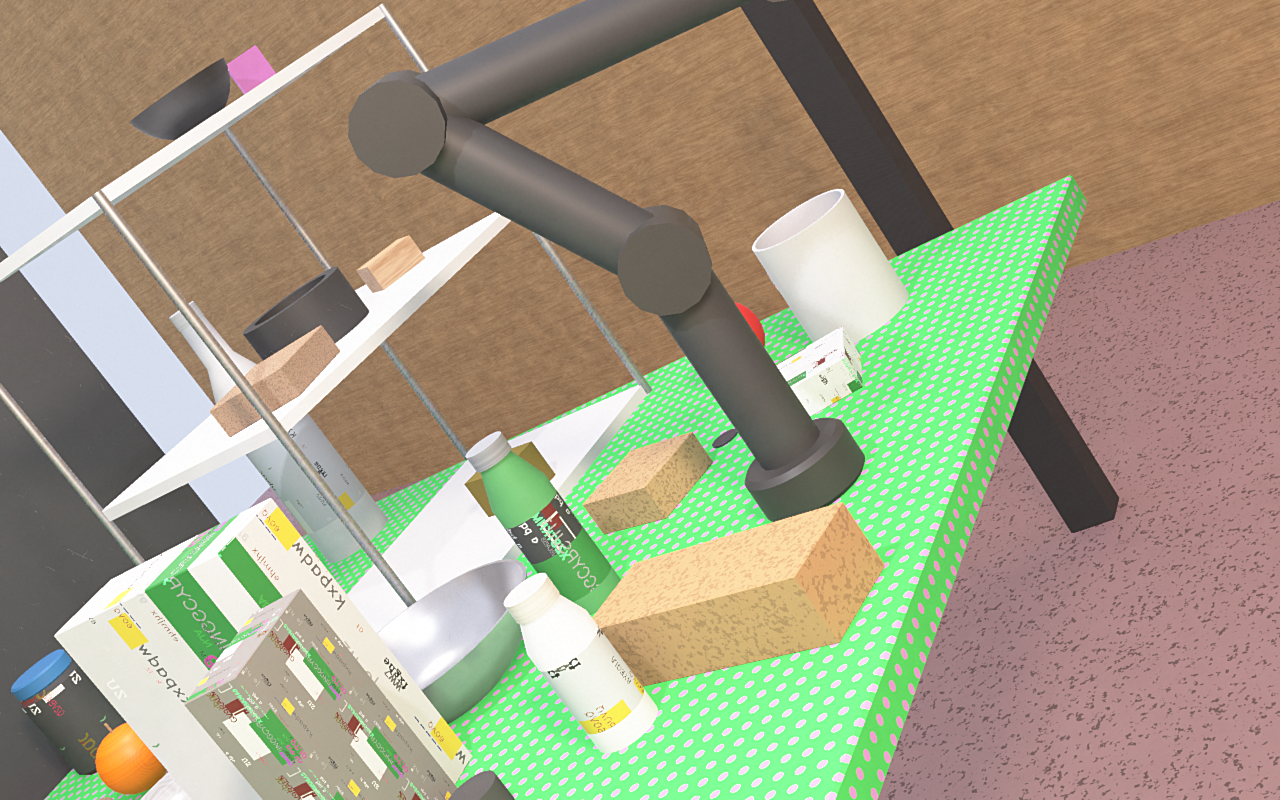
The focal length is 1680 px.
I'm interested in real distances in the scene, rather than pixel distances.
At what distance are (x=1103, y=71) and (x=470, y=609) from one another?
8.761 feet

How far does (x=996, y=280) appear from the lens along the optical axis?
4.209ft

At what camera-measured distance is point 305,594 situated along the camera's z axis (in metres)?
1.034

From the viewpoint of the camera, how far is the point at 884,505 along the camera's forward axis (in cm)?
105.0

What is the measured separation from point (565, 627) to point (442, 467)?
191.79 inches

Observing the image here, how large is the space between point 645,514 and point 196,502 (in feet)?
2.910

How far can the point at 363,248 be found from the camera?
530.7 centimetres

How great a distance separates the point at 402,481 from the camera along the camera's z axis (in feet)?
19.615

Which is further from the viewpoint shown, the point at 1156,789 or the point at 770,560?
the point at 1156,789

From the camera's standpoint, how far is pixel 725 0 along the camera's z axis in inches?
43.68

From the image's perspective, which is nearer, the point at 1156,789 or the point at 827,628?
the point at 827,628

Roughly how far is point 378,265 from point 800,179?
2728 millimetres

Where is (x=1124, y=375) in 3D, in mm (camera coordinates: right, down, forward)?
(928, -47, 3220)

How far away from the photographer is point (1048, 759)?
231.5 centimetres

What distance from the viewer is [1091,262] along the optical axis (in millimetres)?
3836

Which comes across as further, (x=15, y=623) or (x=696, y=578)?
(x=15, y=623)

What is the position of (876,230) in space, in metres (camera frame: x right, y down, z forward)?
(0.581, -0.417, 4.133)

